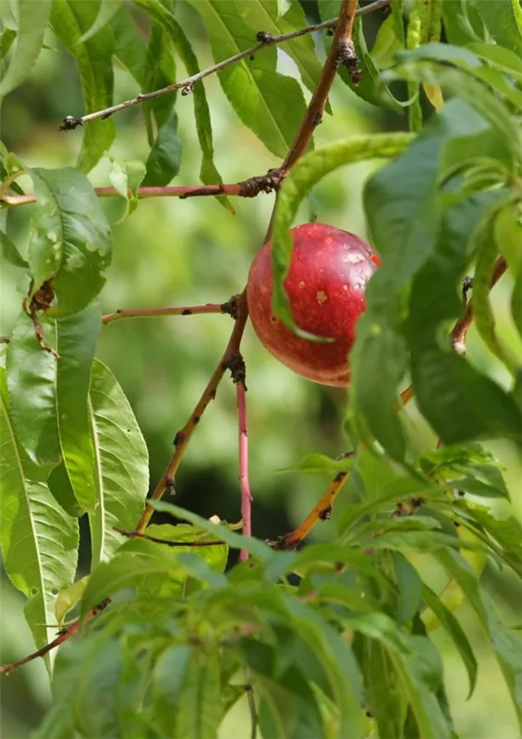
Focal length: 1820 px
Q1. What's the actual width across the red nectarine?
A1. 61 millimeters

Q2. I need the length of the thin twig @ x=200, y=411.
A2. 106 millimeters

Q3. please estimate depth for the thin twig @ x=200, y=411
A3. 740 millimeters

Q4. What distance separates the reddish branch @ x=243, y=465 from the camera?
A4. 723 millimeters

